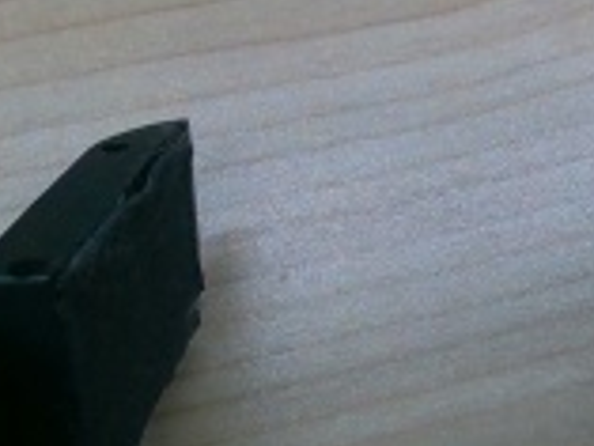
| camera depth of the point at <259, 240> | 111 mm. |
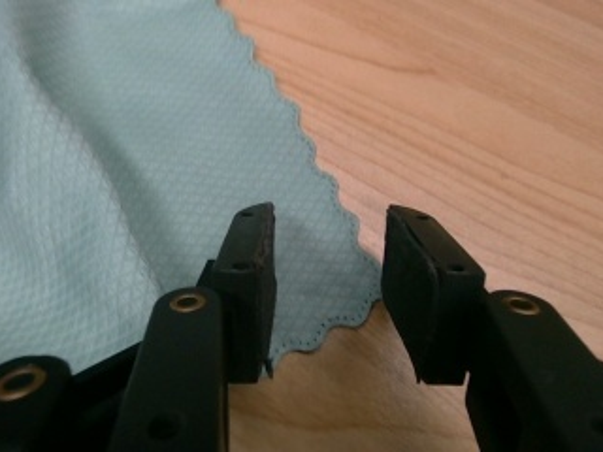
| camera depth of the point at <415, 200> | 122 mm. |
